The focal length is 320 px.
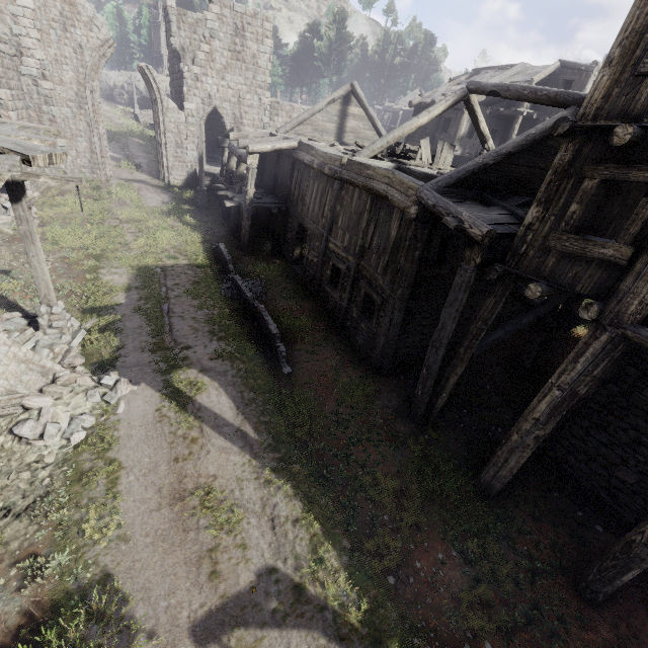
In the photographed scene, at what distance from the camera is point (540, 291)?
637 cm

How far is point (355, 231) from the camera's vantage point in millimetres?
11695

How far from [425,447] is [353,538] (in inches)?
130

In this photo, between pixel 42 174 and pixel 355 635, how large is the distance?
11.5 metres

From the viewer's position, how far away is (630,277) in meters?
5.38

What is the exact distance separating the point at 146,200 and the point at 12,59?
854cm

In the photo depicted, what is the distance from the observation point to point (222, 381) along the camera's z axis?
30.8 ft

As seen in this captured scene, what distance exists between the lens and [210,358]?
10078 millimetres

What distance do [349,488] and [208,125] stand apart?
31.0 meters

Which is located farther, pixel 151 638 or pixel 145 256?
pixel 145 256

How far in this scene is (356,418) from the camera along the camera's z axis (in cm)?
930

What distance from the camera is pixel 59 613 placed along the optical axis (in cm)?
504

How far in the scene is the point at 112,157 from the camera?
25.7m

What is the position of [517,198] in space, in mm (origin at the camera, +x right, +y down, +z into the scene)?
(5905, -3808, 9867)

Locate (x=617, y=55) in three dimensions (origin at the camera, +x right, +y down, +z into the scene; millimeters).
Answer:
(4859, -4456, 5371)

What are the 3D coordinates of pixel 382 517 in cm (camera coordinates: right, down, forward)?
(128, 428, 715)

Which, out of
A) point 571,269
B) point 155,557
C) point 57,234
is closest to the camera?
point 155,557

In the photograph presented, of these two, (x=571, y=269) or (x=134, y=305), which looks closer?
(x=571, y=269)

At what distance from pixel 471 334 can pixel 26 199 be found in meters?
11.4

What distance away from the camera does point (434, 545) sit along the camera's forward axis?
22.5 ft

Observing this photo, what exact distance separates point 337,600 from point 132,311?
34.2 ft

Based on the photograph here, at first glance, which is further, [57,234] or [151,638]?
[57,234]

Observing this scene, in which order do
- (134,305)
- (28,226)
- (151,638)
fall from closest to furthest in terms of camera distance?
(151,638)
(28,226)
(134,305)
